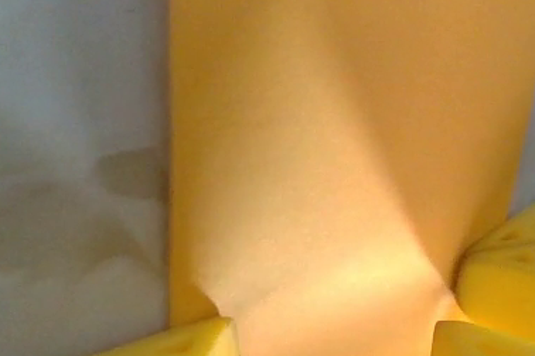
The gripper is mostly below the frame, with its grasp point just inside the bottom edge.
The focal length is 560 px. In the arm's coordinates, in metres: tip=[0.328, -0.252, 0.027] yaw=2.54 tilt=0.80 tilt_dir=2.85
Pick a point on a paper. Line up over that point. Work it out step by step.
Paper: pixel (353, 84)
Where the gripper would land: (282, 316)
Error right in the image ≈ 0.017 m
Error up in the image ≈ 0.042 m
Image right, in the arm's axes = (cos(yaw), sin(yaw)) = (cos(2.54), sin(2.54)) = (-0.824, 0.566)
Image up, in the arm's axes = (-sin(yaw), cos(yaw)) = (-0.566, -0.824)
Move = error right × image right + error up × image up = 0.017 × (-0.824, 0.566) + 0.042 × (-0.566, -0.824) = (-0.038, -0.025) m
New position = tip + move = (0.328, -0.252) + (-0.038, -0.025) = (0.290, -0.277) m
Length of the move = √((-0.038)² + (-0.025)²) = 0.045 m
Lined up to begin with (within 0.02 m)? 0.045 ≥ 0.02, so no
